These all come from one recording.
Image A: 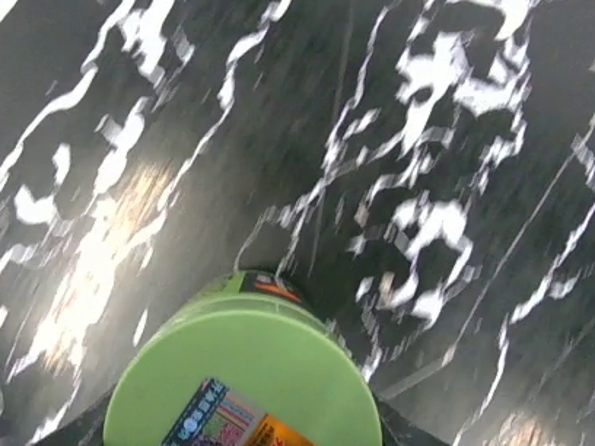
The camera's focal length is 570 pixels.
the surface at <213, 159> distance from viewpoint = 20.7 cm.
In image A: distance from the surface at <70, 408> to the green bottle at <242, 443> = 14.6 cm.
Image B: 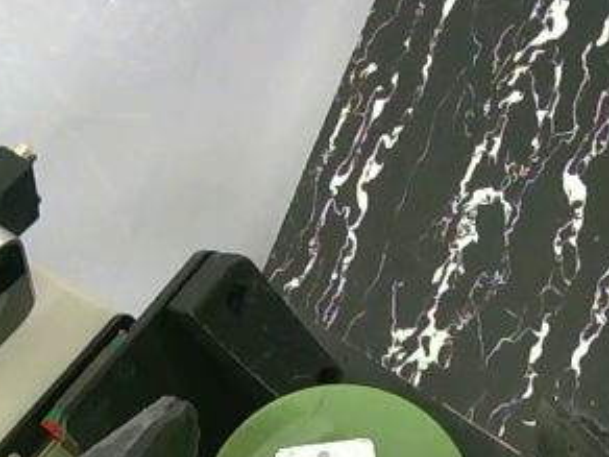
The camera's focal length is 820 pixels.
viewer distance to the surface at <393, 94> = 73.0 cm.
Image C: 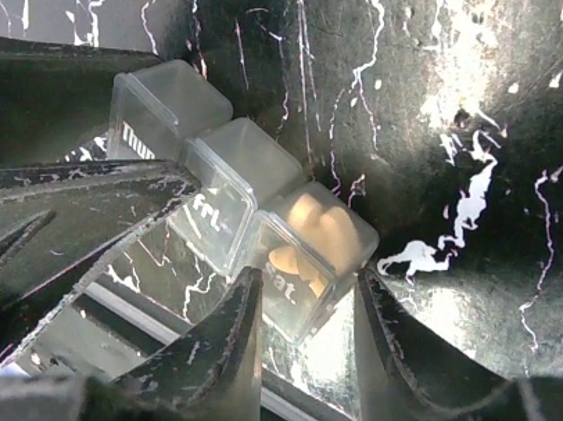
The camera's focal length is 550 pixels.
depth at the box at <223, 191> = 14.5 cm.
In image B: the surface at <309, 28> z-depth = 81.5 cm.
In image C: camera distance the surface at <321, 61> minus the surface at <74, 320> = -19.1 cm.
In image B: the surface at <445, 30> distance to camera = 70.0 cm.
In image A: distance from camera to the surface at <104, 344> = 21.2 cm.
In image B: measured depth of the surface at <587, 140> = 54.4 cm.
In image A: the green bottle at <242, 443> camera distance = 9.7 cm.
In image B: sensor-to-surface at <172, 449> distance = 12.6 cm.
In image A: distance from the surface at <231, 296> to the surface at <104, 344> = 11.2 cm.
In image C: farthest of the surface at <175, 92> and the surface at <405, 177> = The surface at <175, 92>.
